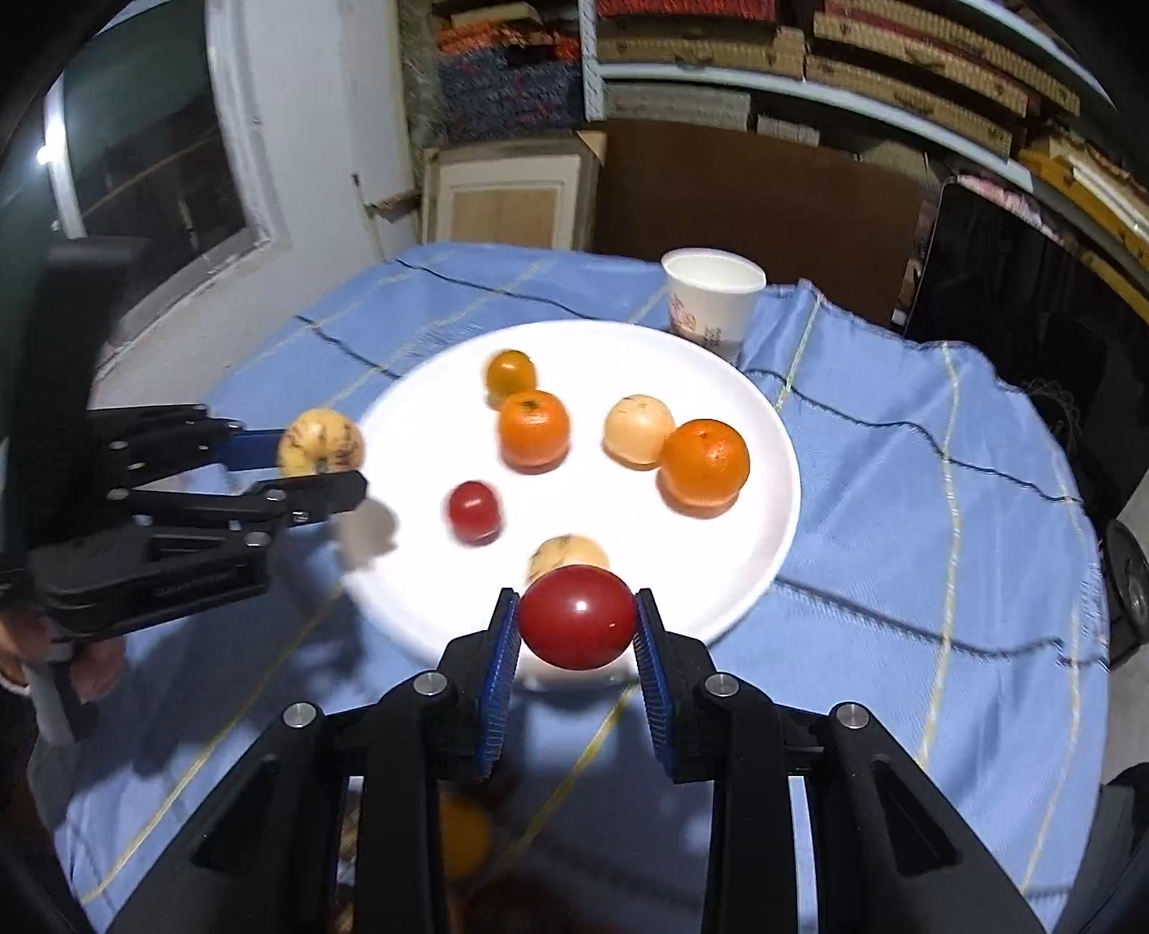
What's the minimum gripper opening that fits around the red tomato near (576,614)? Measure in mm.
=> 30mm
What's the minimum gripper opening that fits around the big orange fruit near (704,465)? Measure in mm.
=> 46mm
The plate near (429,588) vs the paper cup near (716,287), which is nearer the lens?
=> The plate
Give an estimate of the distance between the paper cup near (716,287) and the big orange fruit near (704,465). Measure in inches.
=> 5.1in
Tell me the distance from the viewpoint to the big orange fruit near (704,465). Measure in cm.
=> 21.3cm
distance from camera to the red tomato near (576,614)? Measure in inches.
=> 4.1in
